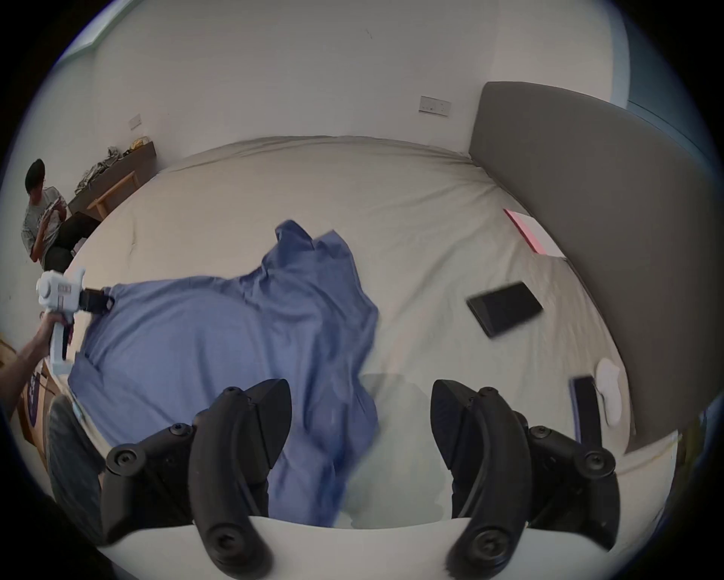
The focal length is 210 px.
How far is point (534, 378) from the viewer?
23.7 centimetres

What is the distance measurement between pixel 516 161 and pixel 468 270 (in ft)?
2.224

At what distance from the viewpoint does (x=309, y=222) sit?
16.71 inches

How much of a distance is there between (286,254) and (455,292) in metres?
0.286

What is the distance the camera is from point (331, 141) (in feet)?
2.969

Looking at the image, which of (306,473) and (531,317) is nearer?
(306,473)

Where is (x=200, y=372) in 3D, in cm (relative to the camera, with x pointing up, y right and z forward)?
(-10.5, -20.8, 21.2)

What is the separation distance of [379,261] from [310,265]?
116 mm

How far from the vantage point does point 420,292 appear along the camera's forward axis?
0.325 meters

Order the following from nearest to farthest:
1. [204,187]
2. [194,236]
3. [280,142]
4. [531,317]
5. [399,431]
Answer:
[399,431] < [531,317] < [194,236] < [204,187] < [280,142]

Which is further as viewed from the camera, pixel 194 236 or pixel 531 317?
pixel 194 236

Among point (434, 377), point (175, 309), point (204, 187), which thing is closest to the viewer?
point (434, 377)

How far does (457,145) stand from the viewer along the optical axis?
1.006 meters

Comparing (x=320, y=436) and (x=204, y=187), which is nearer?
(x=320, y=436)

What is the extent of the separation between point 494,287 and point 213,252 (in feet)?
1.790

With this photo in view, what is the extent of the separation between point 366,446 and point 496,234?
528mm

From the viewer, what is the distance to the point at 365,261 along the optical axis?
0.361m

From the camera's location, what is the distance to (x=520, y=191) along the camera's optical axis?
613 millimetres

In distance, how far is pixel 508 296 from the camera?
0.330 meters

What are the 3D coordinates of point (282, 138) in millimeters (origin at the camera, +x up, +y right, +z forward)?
(857, -452, 961)

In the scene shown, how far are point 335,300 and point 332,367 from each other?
98 mm

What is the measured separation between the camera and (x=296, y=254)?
1.116ft

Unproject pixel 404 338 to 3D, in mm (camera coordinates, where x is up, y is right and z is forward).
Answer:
(-64, 56, 274)
